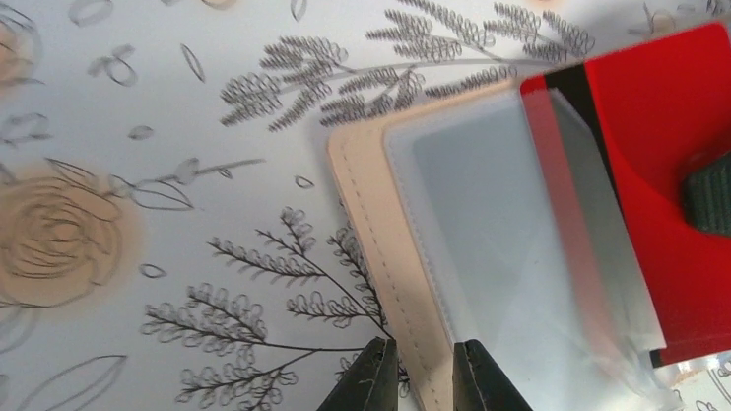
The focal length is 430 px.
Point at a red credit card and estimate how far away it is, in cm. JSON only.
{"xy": [656, 97], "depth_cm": 11.0}
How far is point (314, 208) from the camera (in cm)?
10.2
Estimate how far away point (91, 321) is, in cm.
8.8
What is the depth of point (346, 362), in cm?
10.3
